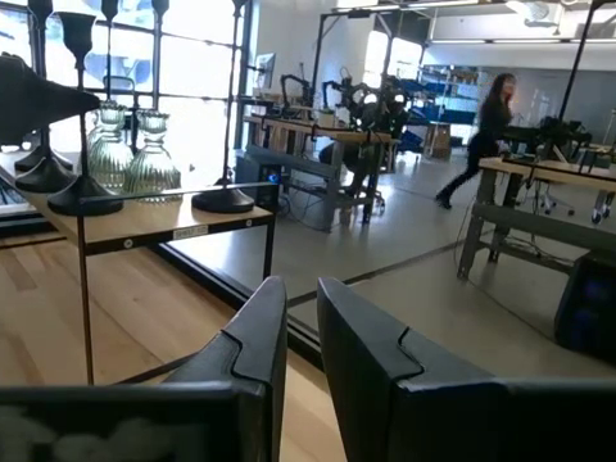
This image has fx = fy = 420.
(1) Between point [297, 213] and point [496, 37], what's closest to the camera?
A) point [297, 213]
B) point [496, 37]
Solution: A
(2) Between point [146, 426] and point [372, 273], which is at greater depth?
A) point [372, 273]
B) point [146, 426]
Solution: A
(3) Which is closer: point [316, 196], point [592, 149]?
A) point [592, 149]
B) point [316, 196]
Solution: A
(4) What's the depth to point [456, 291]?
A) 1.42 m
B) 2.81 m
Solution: B
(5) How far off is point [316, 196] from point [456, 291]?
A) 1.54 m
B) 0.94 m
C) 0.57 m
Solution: A
